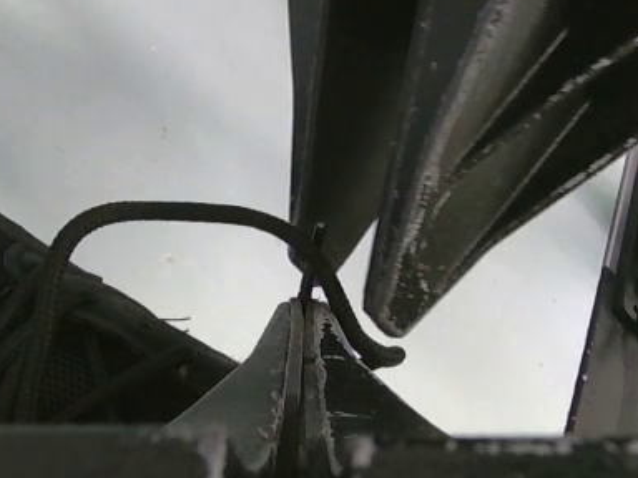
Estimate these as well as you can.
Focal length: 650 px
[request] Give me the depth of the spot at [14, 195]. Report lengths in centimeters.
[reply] 25 cm
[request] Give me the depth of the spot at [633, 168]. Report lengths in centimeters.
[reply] 55 cm
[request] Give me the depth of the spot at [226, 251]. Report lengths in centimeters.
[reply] 29 cm
